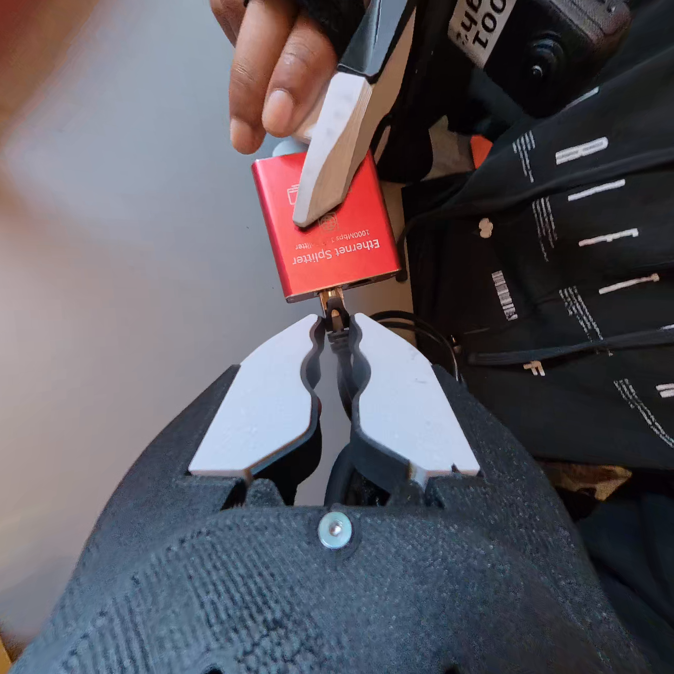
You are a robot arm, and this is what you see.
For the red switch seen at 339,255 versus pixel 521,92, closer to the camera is the red switch seen at 339,255.
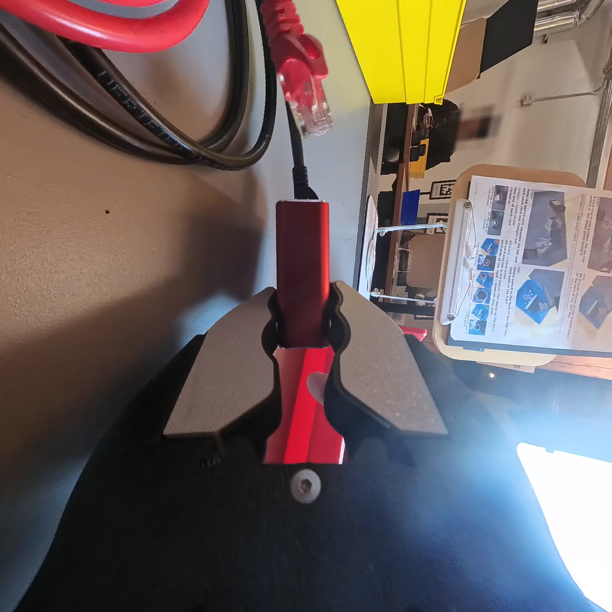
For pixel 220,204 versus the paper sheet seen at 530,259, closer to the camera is pixel 220,204.
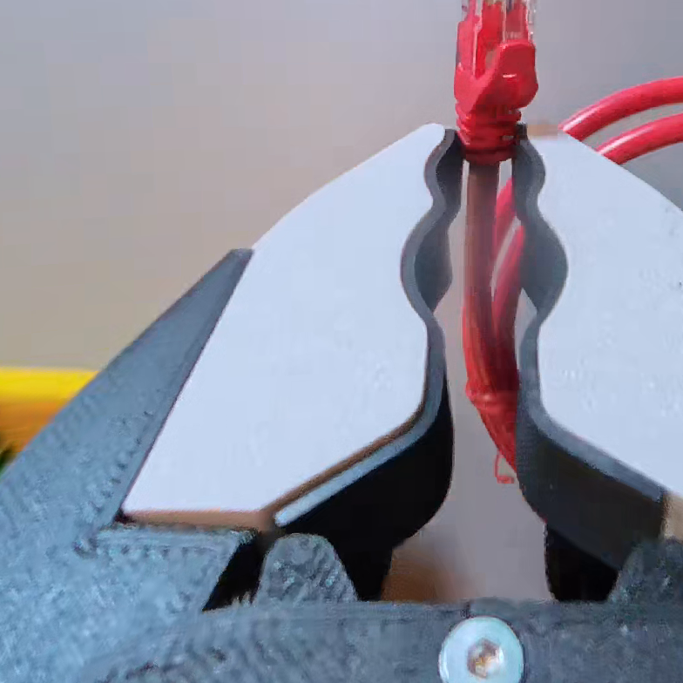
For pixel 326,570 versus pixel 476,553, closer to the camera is pixel 326,570.
